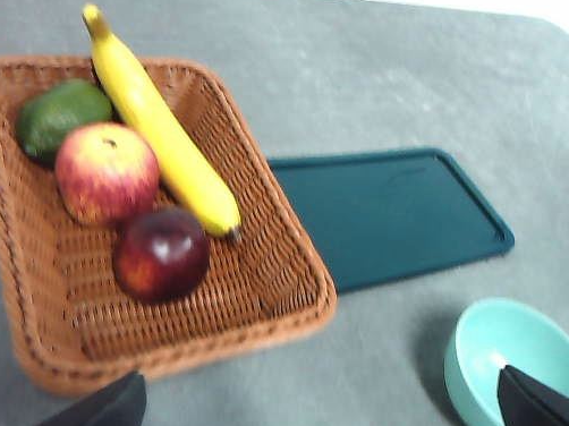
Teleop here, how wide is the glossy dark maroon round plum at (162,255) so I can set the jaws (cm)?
About 6.2 cm
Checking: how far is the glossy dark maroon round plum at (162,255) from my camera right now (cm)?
About 32.9 cm
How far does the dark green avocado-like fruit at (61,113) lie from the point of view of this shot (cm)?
About 38.3 cm
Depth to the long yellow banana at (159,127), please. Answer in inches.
About 16.3 in
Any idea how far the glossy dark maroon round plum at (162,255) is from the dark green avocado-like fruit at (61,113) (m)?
About 0.149 m
